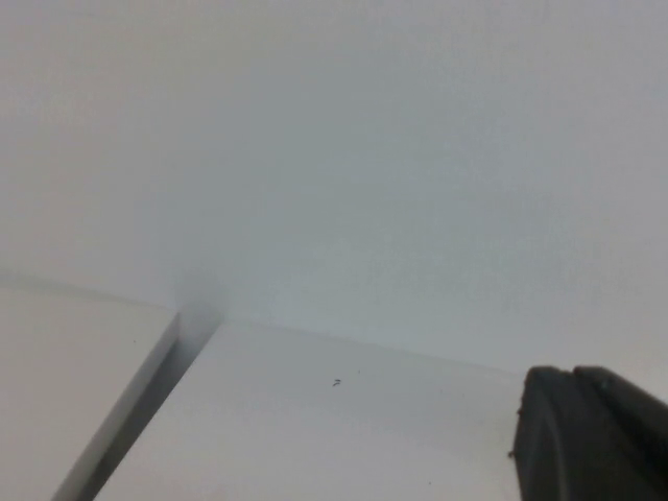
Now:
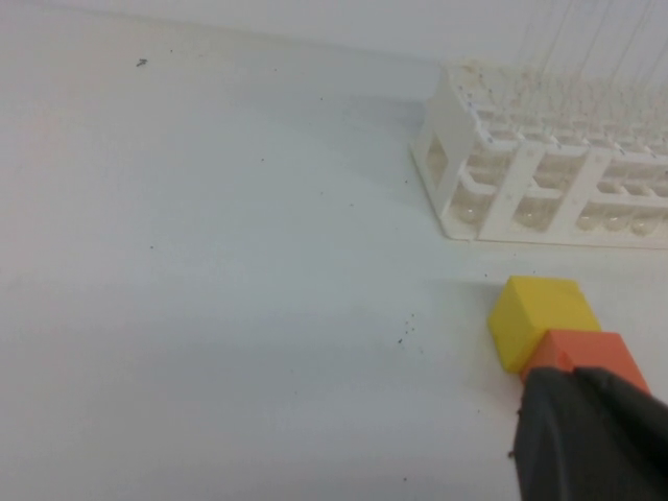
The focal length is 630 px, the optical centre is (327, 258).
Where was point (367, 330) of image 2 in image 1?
out of view
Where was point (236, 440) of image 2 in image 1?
out of view
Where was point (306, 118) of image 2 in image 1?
[462, 442]
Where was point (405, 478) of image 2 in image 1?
out of view
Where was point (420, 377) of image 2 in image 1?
out of view
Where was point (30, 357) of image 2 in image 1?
out of view
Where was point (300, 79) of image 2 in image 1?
[455, 399]
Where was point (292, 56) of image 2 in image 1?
[448, 375]
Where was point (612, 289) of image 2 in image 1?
out of view
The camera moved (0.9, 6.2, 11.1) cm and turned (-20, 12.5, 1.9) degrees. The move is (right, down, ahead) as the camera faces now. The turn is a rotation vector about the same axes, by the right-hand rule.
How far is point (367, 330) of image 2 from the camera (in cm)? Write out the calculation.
Same point in image 1: out of view, so can't triangulate
Estimated depth ≈ 31.1 cm
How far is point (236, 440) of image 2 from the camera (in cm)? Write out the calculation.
Same point in image 1: out of view, so can't triangulate
Estimated depth ≈ 25.3 cm
